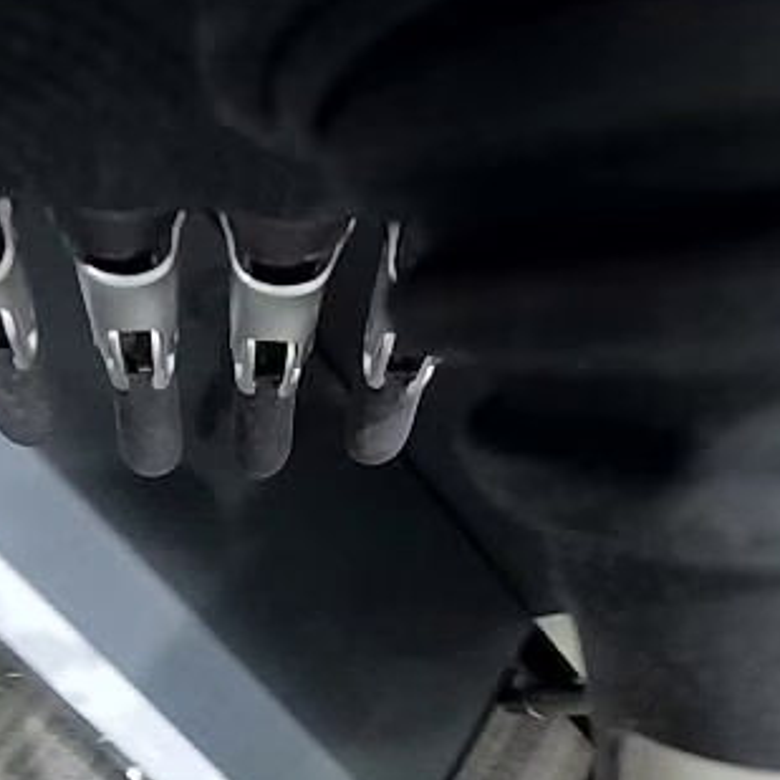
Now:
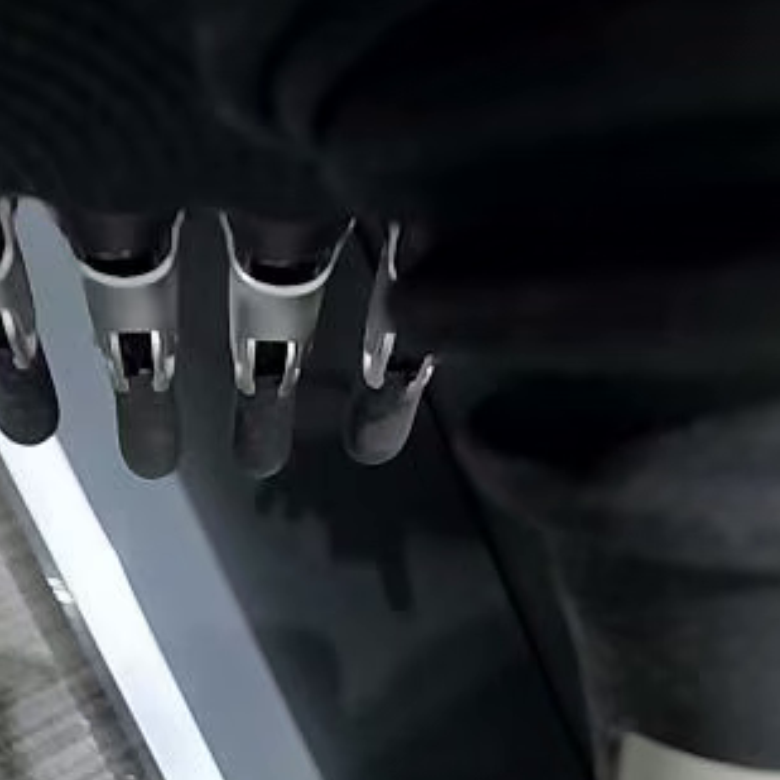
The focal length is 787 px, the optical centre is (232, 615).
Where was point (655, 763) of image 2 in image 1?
on the gripper
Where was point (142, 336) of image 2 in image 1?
on the gripper
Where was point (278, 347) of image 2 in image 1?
on the gripper
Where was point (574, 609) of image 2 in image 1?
on the gripper
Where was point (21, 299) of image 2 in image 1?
on the gripper
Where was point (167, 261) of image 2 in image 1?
on the gripper
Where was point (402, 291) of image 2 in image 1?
on the gripper
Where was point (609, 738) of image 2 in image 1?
on the gripper
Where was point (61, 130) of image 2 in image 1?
on the gripper
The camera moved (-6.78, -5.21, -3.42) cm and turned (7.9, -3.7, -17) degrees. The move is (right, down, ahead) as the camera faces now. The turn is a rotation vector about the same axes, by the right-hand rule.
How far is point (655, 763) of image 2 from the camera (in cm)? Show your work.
In image 1: it moves with the camera, so can't triangulate
Depth by eye ≈ 7.2 cm
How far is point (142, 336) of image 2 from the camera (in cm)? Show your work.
In image 1: it moves with the camera, so can't triangulate
Depth by eye ≈ 15.3 cm
